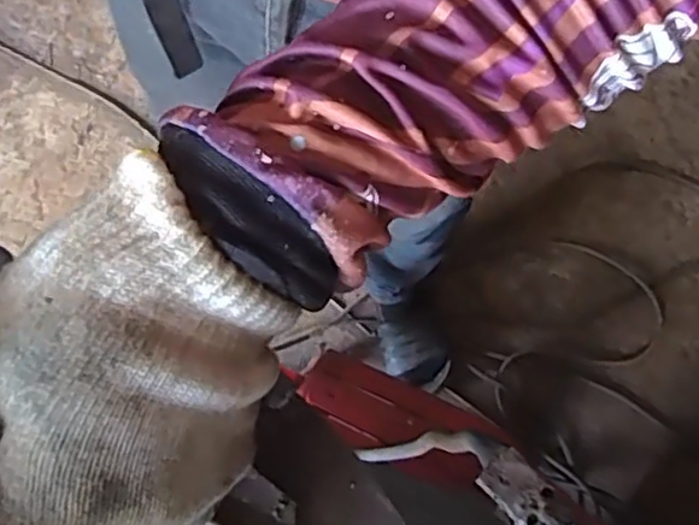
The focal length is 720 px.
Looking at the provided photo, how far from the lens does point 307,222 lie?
0.207m

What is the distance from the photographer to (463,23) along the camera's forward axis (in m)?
0.219

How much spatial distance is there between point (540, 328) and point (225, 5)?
0.819m

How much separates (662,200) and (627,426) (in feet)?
1.297

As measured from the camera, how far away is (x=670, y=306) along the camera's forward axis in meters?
1.144

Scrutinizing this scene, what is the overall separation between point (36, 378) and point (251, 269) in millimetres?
62

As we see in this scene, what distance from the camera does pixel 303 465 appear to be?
306 millimetres

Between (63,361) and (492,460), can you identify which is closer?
(63,361)

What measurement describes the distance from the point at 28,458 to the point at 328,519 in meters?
0.144

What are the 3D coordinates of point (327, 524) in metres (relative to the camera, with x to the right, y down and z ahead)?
(-0.009, 0.109, 0.295)

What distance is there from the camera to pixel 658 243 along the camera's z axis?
1.185 metres

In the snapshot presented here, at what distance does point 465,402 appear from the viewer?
1092 millimetres

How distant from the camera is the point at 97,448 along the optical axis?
0.612ft

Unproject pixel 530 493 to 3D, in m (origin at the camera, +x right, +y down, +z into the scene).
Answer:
(0.069, 0.088, 0.270)

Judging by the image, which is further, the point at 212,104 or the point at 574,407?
the point at 574,407

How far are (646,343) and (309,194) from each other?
3.440 feet

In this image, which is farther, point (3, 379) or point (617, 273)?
point (617, 273)

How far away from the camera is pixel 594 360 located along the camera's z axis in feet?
3.672

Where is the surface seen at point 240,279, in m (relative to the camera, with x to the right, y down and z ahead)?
(-0.030, 0.005, 0.200)

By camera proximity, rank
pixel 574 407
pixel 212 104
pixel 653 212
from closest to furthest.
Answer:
1. pixel 212 104
2. pixel 574 407
3. pixel 653 212

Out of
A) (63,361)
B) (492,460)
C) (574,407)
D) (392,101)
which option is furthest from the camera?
(574,407)

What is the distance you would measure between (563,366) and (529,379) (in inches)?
2.35

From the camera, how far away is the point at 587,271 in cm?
119.5
